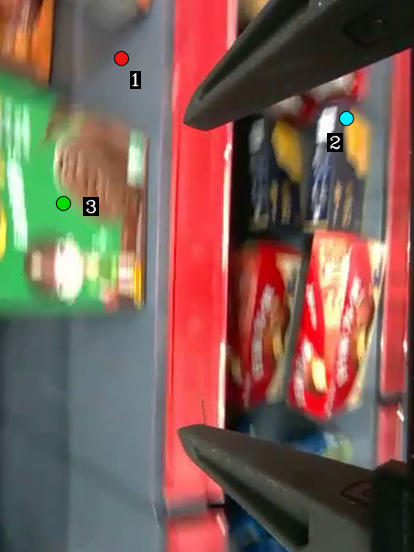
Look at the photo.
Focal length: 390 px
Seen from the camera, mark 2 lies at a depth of 505 mm.
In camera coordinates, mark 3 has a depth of 215 mm.
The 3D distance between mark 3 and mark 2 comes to 421 mm.
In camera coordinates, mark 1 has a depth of 282 mm.
